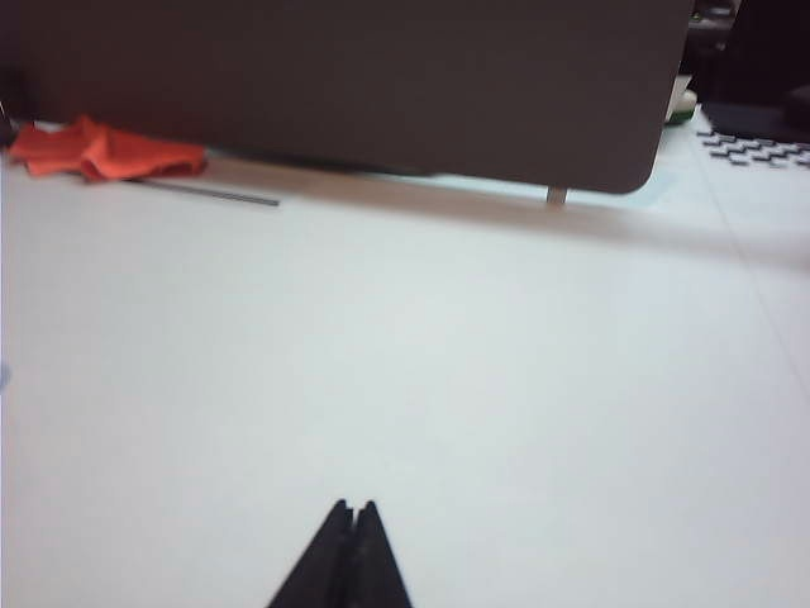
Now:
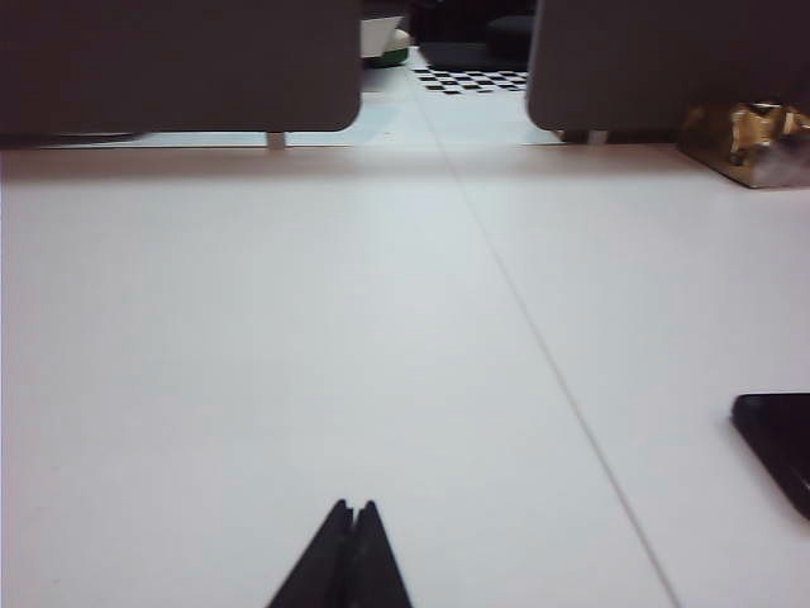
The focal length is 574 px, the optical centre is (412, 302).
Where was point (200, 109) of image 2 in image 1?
[498, 162]
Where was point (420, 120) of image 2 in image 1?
[704, 191]
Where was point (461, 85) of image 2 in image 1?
[750, 155]
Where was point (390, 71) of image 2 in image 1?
[671, 132]
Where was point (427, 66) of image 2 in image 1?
[711, 129]
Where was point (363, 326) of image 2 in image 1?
[645, 407]
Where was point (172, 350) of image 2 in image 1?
[471, 386]
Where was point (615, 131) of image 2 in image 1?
out of view
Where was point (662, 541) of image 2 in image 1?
out of view
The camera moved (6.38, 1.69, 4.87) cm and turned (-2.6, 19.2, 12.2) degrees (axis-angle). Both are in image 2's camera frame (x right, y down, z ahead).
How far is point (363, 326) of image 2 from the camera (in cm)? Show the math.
Match in image 1: (645, 407)
Lens distortion: small
Without the rotation = (645, 407) rotated by (2.6, -19.2, -12.2) degrees = (454, 345)
Shift in x = 454 - 363 = 91 px
Pixels from centre = 454 - 412 = 42 px
Depth = (focal length × move right - pixels from centre × move ahead) / shift = (574 × 6.38 - 42 × 4.87) / 91 = (3662.12 - 204.54) / 91 = 3457.58 / 91 = 38.0 cm
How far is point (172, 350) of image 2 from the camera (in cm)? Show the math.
Match in image 1: (471, 386)
Lens distortion: small
Without the rotation = (471, 386) rotated by (2.6, -19.2, -12.2) degrees = (292, 367)
Shift in x = 292 - 172 = 120 px
Pixels from centre = 292 - 412 = -120 px
Depth = (focal length × move right - pixels from centre × move ahead) / shift = (574 × 6.38 - (-120) × 4.87) / 120 = (3662.12 - (-584.4)) / 120 = 4246.52 / 120 = 35.4 cm
